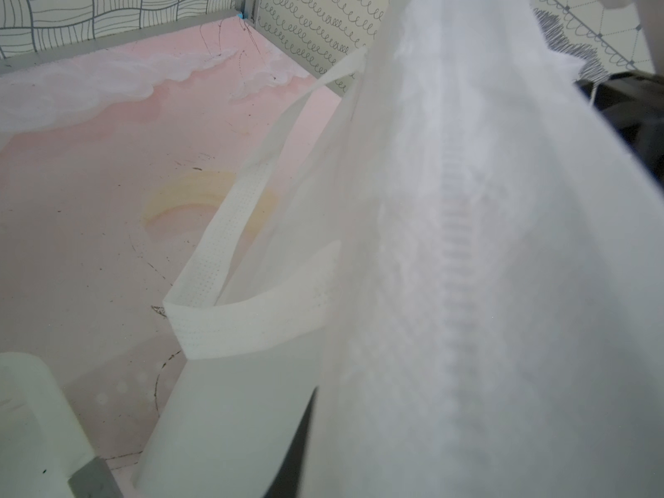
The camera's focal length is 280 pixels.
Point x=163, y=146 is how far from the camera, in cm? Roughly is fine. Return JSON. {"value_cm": 33}
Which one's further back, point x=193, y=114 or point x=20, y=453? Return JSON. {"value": "point x=193, y=114"}
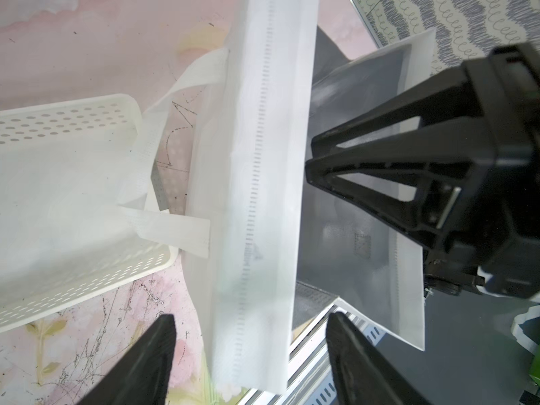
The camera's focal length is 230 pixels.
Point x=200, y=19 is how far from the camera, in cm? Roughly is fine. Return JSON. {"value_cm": 39}
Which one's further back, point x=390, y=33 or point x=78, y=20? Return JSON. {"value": "point x=390, y=33"}
